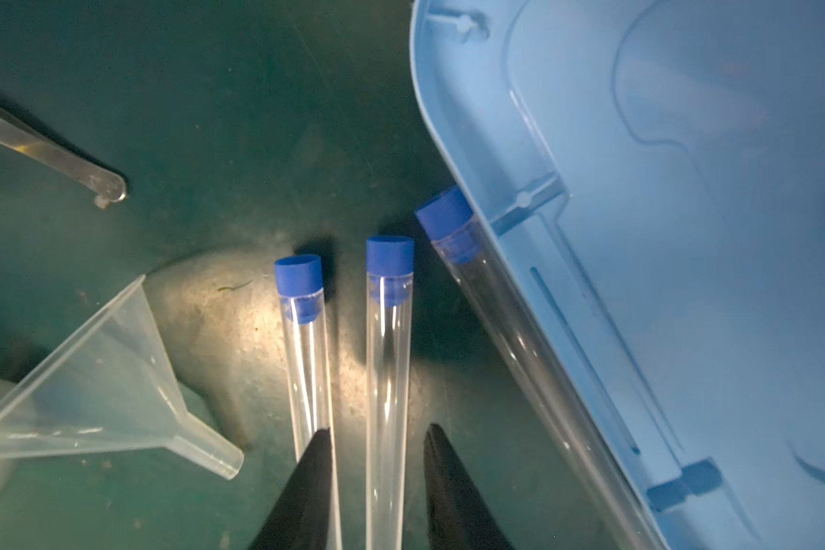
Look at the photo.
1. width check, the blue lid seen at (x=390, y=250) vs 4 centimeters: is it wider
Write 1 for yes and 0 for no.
0
